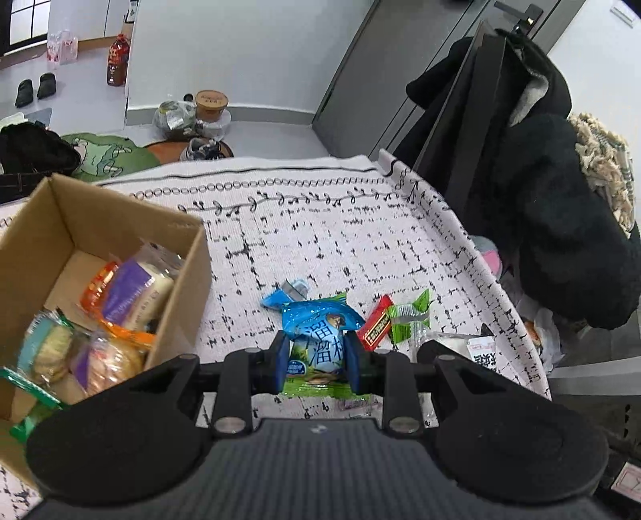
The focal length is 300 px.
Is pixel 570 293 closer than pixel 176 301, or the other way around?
pixel 176 301

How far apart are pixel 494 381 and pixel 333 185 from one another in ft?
1.173

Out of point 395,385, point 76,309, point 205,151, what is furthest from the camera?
point 205,151

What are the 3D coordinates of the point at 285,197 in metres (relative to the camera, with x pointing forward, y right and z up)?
(0.347, -0.038, 0.083)

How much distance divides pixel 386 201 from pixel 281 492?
0.411m

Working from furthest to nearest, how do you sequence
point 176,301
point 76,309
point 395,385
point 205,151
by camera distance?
point 205,151 → point 76,309 → point 176,301 → point 395,385

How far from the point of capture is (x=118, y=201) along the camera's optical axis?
0.173 metres

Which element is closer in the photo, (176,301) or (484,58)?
(176,301)

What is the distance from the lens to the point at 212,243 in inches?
11.35

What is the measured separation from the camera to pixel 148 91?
35.41 inches

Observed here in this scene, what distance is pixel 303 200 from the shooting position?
356 millimetres

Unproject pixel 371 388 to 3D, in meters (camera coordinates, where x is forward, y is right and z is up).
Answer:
(0.098, 0.019, -0.043)

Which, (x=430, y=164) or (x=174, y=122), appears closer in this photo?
(x=430, y=164)

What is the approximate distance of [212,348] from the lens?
236mm

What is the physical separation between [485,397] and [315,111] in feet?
4.981

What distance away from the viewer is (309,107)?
4.310 ft

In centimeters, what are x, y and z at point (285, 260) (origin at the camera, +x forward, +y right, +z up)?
(30.6, -3.3, 0.7)

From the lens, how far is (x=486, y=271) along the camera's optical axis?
0.348m

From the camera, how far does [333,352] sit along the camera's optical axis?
128mm

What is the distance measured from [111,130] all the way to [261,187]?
3.399 feet

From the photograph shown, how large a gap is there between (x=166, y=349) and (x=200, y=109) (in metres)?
1.086

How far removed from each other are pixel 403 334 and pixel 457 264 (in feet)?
0.543

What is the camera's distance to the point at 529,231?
1.104 feet
